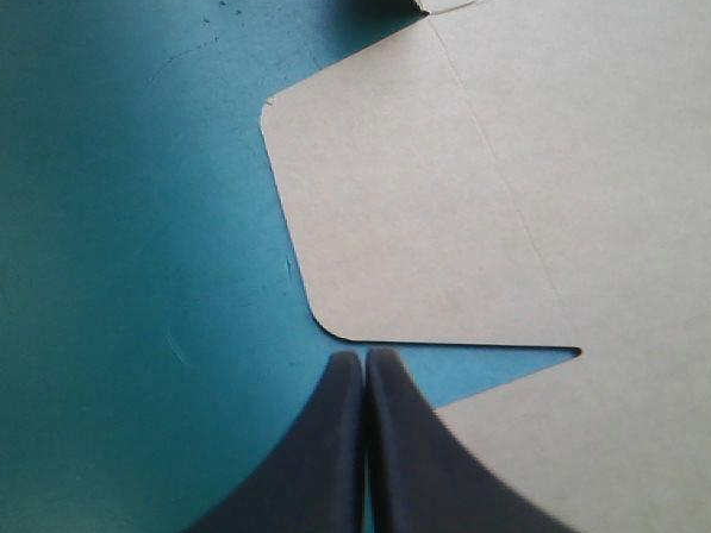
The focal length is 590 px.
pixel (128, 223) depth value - 0.244 m
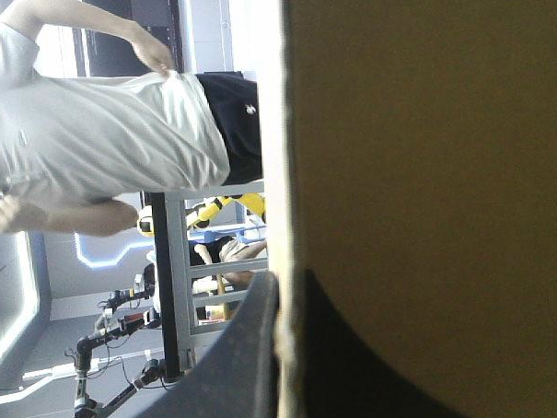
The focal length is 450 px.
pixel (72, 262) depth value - 5.725 m
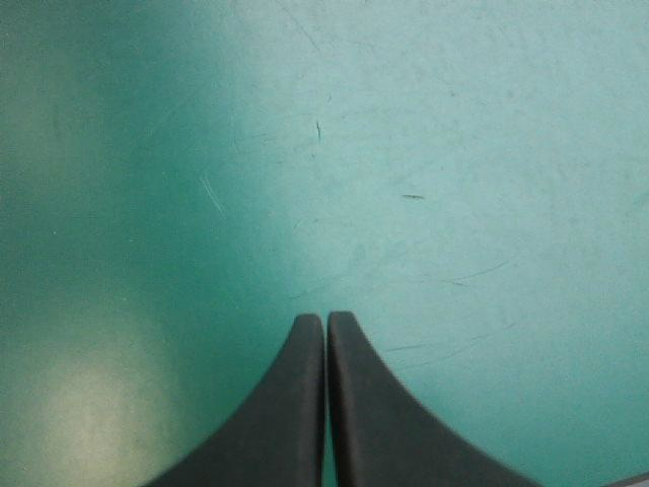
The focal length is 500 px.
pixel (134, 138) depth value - 0.213 m
